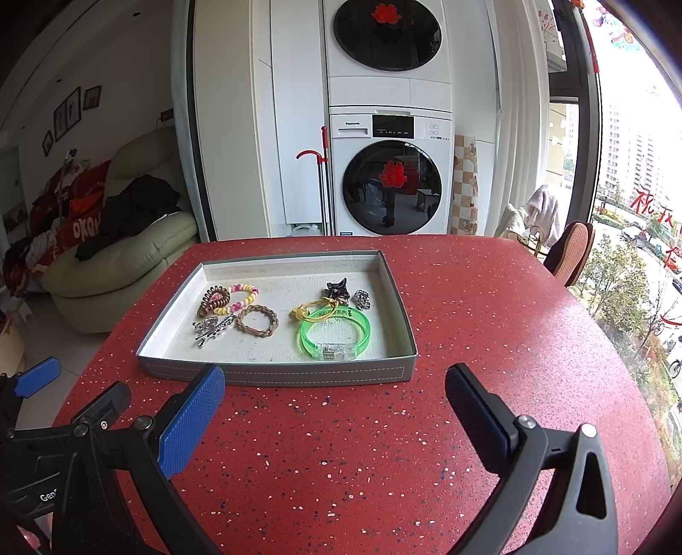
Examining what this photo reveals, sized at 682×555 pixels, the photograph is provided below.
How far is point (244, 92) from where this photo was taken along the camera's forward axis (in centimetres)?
72.7

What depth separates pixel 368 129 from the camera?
1.027 m

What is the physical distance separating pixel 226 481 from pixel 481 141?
1.658 metres

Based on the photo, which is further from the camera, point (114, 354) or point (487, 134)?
point (487, 134)

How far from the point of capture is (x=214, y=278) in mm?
399

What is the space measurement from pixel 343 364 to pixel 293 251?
0.315 meters

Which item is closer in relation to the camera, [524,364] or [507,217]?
[524,364]

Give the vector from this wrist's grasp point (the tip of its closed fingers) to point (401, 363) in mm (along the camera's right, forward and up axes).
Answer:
(57, 85, -25)

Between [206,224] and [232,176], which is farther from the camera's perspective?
[206,224]

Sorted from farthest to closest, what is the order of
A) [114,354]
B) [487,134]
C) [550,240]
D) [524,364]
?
[487,134] > [550,240] > [114,354] > [524,364]

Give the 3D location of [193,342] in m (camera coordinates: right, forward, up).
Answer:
(-0.171, 0.282, -0.062)

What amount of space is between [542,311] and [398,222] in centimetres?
106.1

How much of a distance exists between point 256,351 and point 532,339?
0.329m

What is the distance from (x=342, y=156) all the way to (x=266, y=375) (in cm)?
113.8

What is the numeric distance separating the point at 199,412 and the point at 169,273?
1.515 ft

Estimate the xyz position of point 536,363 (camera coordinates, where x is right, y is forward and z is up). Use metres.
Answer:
(0.229, 0.223, -0.081)

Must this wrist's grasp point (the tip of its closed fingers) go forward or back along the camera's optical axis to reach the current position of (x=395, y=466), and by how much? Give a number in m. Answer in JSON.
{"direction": "forward", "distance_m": 0.034}

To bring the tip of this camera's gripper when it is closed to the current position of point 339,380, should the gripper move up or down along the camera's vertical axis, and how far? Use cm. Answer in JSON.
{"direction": "down", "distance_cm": 4.3}

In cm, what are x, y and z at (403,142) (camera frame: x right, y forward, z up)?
(32.1, 104.9, 69.2)

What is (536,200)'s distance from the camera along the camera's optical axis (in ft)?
2.119

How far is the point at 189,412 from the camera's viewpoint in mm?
76

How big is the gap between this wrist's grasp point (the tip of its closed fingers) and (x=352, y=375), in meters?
0.101

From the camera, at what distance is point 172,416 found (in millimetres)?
68

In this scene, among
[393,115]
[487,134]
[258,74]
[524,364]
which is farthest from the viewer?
[487,134]

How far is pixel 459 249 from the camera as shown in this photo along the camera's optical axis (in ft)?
1.490

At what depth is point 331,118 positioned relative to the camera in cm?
100.9

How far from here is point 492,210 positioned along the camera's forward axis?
108.3 centimetres
